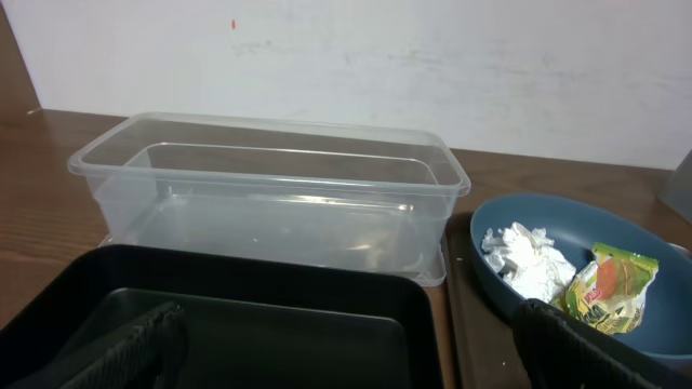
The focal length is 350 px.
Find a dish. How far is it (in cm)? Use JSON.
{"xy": [541, 216], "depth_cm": 39.4}
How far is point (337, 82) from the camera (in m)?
0.57
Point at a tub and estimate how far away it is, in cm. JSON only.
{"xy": [271, 183], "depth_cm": 27.3}
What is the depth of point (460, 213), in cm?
44.4
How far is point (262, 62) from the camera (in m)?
0.56
